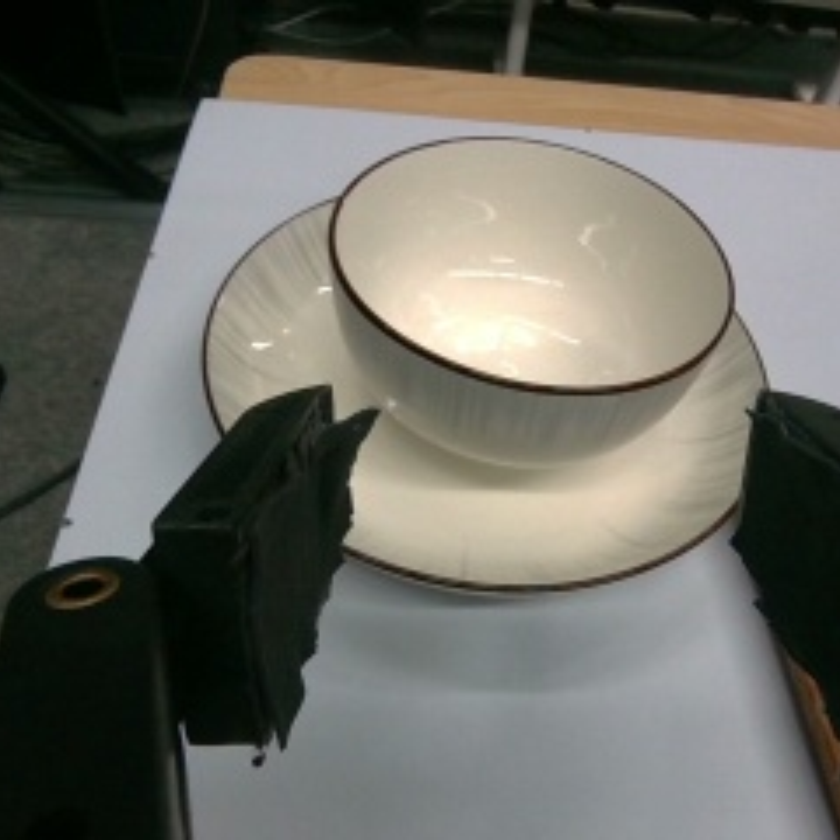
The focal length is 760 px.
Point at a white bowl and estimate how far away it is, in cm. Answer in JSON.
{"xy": [537, 302], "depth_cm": 27.8}
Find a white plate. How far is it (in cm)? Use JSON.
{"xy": [463, 523], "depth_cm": 22.8}
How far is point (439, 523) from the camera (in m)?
0.227
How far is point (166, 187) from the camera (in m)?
1.338
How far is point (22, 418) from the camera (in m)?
1.021
